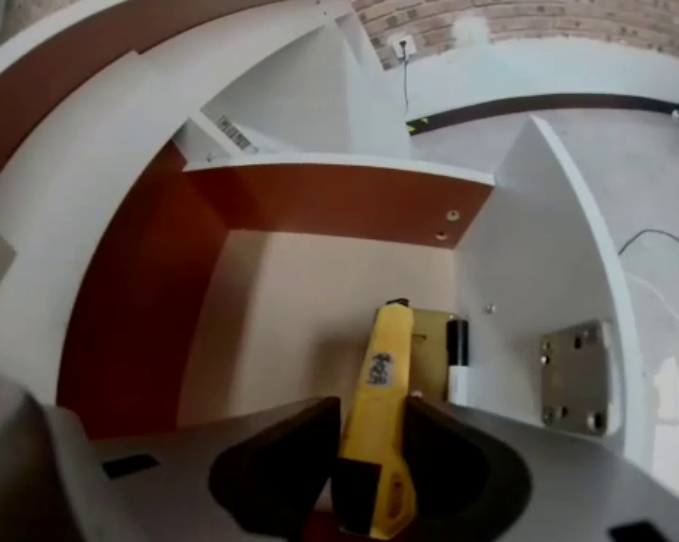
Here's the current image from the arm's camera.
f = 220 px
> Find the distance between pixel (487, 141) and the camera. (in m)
0.797
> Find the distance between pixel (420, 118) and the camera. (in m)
0.975
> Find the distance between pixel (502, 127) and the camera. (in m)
0.786
